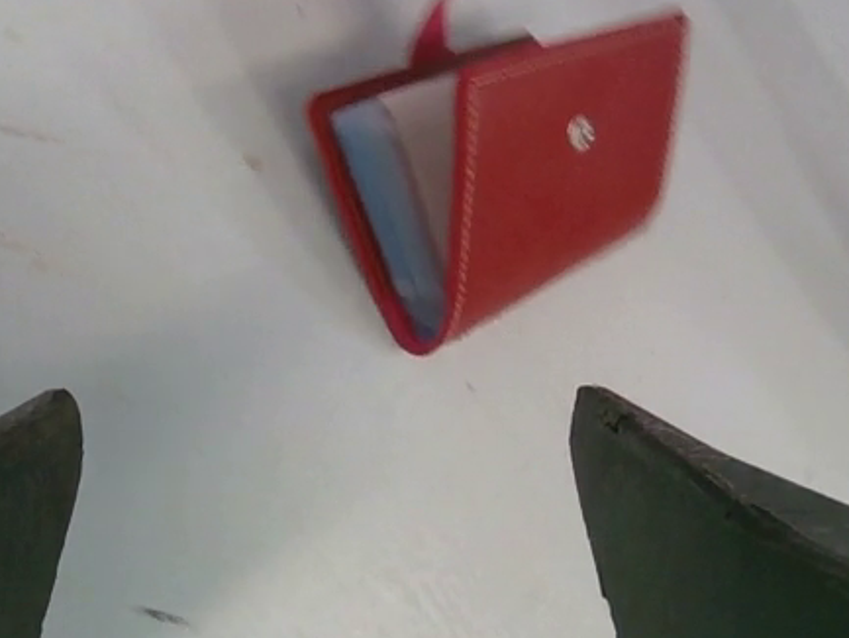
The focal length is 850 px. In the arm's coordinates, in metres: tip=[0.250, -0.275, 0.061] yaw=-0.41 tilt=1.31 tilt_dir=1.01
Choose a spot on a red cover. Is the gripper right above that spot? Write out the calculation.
Red cover: at (569, 103)
Where the gripper would land: (199, 465)
Error right in the image ≈ 0.075 m
Error up in the image ≈ 0.094 m
Image right, in the arm's axes = (cos(yaw), sin(yaw)) = (cos(-0.41), sin(-0.41)) = (0.917, -0.399)
Image up, in the arm's axes = (-sin(yaw), cos(yaw)) = (0.399, 0.917)
Move = error right × image right + error up × image up = 0.075 × (0.917, -0.399) + 0.094 × (0.399, 0.917) = (0.106, 0.056) m
Goal = tip + move = (0.250, -0.275) + (0.106, 0.056) = (0.356, -0.219) m
Distance to move = √(0.106² + 0.056²) = 0.120 m
Lined up (within 0.02 m)? 0.120 ≥ 0.02, so no
